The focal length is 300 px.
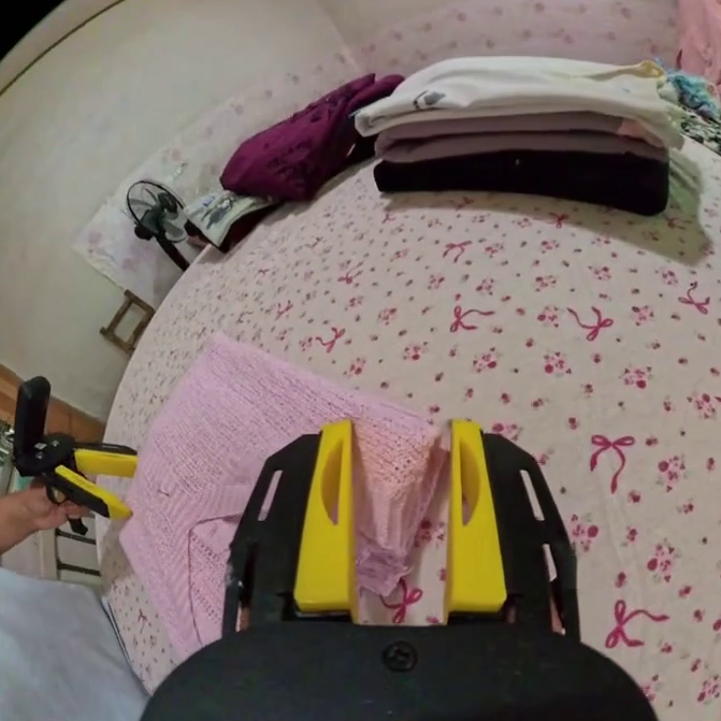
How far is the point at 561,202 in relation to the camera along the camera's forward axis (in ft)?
0.881

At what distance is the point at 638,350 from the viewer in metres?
0.150

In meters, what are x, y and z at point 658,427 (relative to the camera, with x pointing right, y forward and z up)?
(0.177, 0.120, -0.029)

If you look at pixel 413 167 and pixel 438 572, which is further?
pixel 413 167

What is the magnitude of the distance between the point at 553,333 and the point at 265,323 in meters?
0.338

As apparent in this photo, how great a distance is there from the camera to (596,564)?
3.92 inches

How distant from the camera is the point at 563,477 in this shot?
5.37 inches

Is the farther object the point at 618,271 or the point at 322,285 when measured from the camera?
the point at 322,285

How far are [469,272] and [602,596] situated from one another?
0.270 meters

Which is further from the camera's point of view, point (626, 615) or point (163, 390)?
point (163, 390)

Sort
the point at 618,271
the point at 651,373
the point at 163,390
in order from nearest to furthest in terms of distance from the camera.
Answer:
the point at 651,373 → the point at 618,271 → the point at 163,390

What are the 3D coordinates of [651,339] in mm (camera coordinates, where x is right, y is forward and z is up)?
(200, 149, 28)

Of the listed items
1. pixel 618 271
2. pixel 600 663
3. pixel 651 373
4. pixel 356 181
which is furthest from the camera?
pixel 356 181

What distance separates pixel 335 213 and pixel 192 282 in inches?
19.86

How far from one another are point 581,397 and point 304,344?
0.867 feet

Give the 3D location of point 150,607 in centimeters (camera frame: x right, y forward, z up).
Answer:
(-27.6, 23.7, -27.9)

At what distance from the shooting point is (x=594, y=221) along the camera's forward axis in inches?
9.16

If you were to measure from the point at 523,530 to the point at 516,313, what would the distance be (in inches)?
7.57

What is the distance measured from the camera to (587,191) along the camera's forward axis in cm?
24.1

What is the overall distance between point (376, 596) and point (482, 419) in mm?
135

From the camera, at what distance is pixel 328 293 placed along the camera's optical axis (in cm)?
36.1

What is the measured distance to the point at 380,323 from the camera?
0.929 ft

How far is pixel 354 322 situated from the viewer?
0.997 ft
